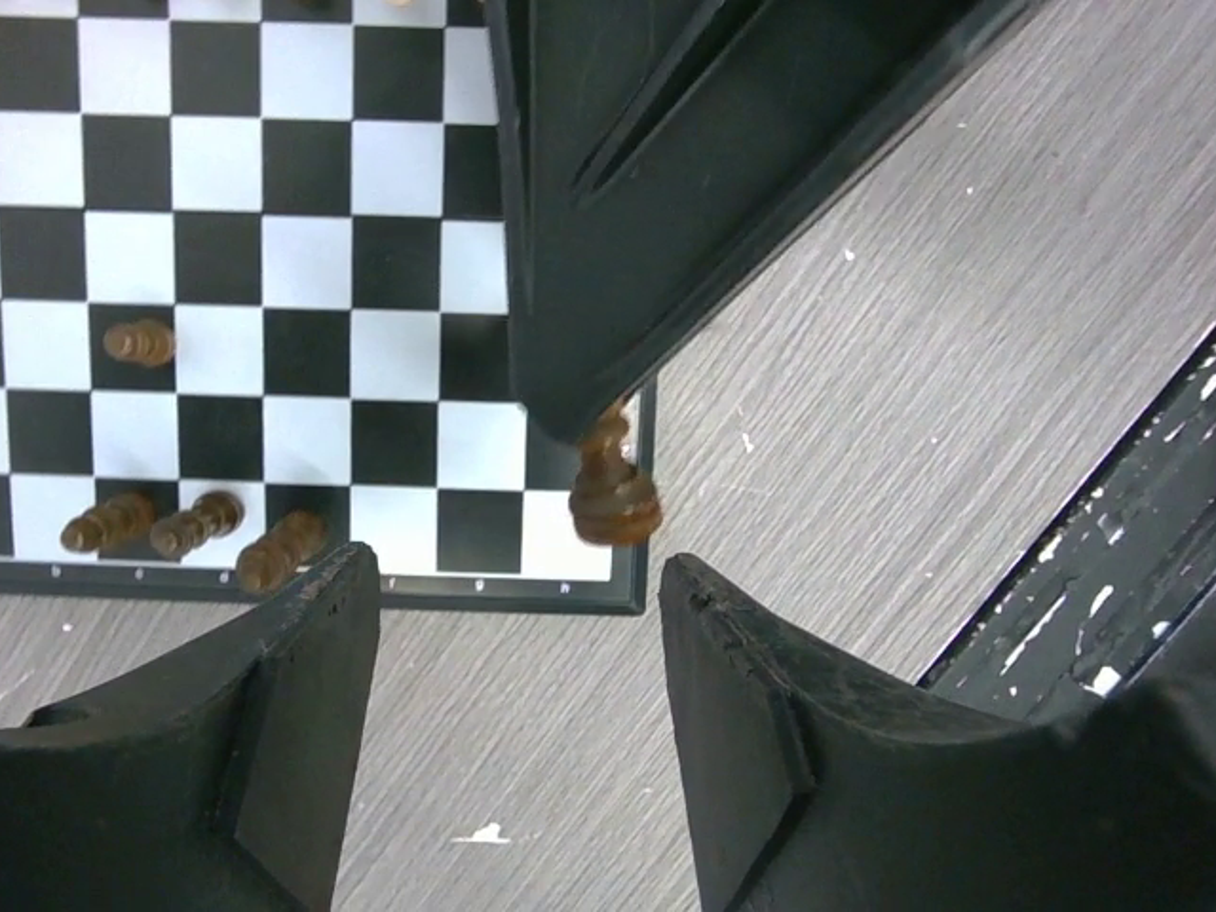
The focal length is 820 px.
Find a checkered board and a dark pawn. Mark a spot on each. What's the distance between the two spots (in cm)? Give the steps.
Checkered board: at (208, 166), depth: about 28.4 cm
Dark pawn: at (616, 512), depth: about 13.4 cm
Offset across the image: about 16.8 cm
Depth offset = 28.4 - 13.4 = 15.0 cm
Total distance = sqrt(offset across the image^2 + depth offset^2) = sqrt(16.8^2 + 15.0^2) = 22.5 cm
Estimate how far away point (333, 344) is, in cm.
29.2
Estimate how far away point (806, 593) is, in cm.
32.2
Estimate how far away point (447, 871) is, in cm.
33.8
